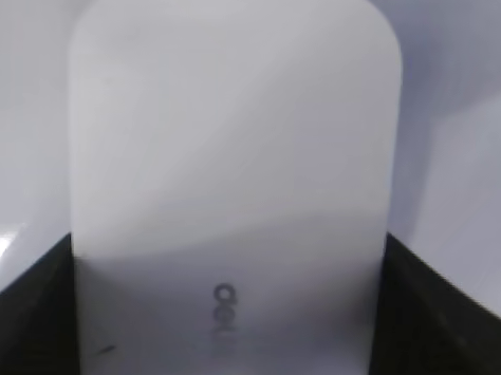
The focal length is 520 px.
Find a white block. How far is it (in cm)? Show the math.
Position in the image: (232, 193)
Opposite edges: (72, 203), (388, 203)
Span in the image = 388 - 72 = 316 px
Physical span ~ 6.2 cm
Distance = focal length * physical span / span in the image = 520 * 6.2 / 316 = 10.2 cm
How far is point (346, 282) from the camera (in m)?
0.104
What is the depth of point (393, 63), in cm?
9.7
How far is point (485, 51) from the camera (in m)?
0.170
